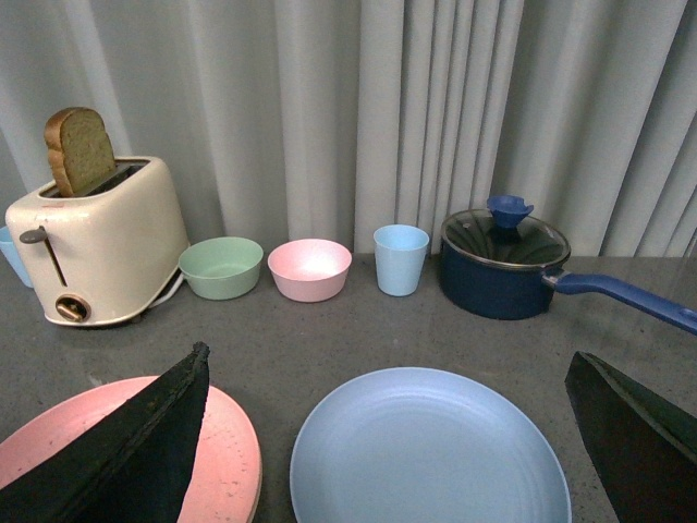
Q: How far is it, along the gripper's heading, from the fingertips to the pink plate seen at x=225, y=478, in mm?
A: The pink plate seen at x=225, y=478 is 146 millimeters ahead.
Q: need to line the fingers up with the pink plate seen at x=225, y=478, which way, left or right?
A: Left, I think.
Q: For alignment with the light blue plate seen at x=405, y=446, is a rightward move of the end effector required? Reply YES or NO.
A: YES.
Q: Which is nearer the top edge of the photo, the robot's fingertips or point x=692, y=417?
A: The robot's fingertips are nearer the top of the photo than point x=692, y=417.
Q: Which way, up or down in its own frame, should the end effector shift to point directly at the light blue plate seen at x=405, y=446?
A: It's down.
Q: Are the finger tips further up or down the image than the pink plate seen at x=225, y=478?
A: In the image, the finger tips appear further up.
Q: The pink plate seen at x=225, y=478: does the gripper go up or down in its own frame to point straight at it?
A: Move down.
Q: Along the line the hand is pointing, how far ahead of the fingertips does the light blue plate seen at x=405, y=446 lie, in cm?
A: 18.6 centimeters forward.
